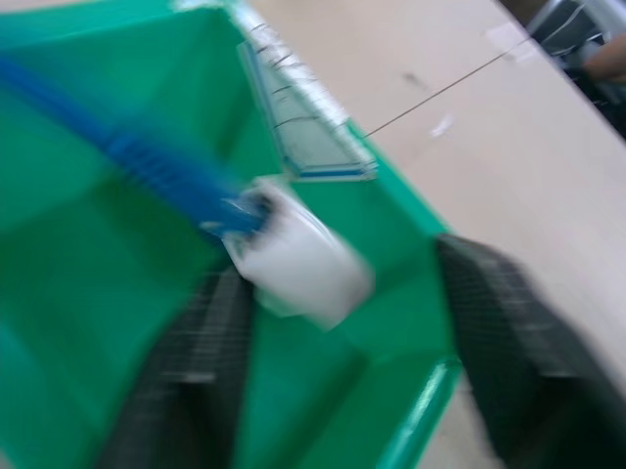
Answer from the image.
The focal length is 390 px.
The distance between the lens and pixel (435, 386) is 13.2 cm.
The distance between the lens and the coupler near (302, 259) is 8.4 cm.
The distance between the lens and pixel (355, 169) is 13.7 cm.
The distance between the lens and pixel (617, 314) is 28.5 cm.
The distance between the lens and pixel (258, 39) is 14.0 cm.
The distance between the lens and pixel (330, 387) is 16.2 cm.
